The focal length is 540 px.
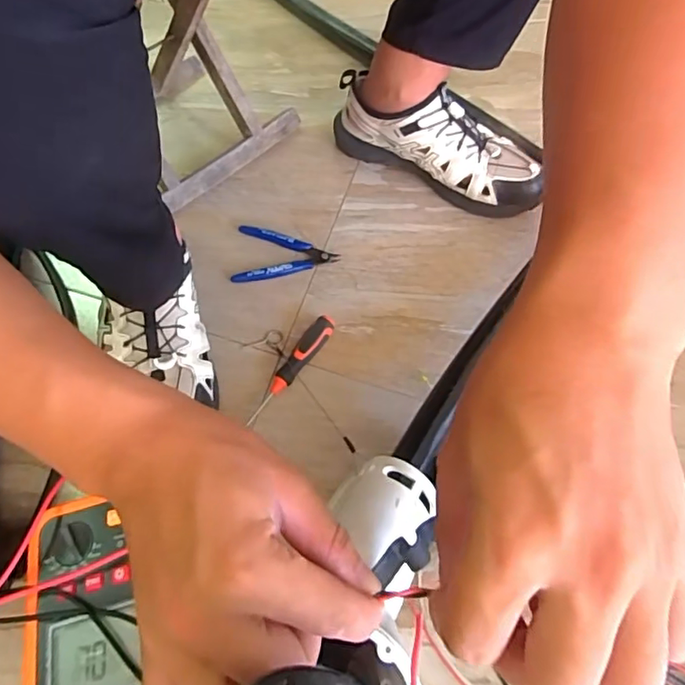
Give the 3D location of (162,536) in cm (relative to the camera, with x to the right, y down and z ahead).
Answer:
(-7.1, 7.3, 21.7)

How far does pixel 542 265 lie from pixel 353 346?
1.183 feet

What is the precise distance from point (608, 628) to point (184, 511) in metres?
0.14

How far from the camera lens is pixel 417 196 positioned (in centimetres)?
67.0

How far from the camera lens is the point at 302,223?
2.093ft

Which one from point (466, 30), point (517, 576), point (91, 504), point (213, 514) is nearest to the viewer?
point (517, 576)

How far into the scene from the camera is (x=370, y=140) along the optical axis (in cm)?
65.0

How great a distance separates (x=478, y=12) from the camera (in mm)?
496

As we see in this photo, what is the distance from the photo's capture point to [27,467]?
1.681 feet

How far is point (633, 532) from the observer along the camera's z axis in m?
0.19

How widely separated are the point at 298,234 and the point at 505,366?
1.498 ft

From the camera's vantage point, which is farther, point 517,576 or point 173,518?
point 173,518

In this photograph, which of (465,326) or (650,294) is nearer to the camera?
(650,294)

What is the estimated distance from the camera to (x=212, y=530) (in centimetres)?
20.9

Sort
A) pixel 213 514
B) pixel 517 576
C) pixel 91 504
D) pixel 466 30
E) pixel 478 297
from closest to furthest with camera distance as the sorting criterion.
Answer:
pixel 517 576 < pixel 213 514 < pixel 91 504 < pixel 466 30 < pixel 478 297

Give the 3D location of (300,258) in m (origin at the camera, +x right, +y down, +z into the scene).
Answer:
(-0.050, -0.102, 0.615)

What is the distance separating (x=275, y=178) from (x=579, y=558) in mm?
591

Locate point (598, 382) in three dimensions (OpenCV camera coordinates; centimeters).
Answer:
(8.6, 1.1, 19.7)

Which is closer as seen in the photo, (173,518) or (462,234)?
(173,518)

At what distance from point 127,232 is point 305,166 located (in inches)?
15.80

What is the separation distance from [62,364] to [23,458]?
13.65 inches

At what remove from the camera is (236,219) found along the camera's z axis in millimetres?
642

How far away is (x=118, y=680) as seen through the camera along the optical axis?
0.39 metres
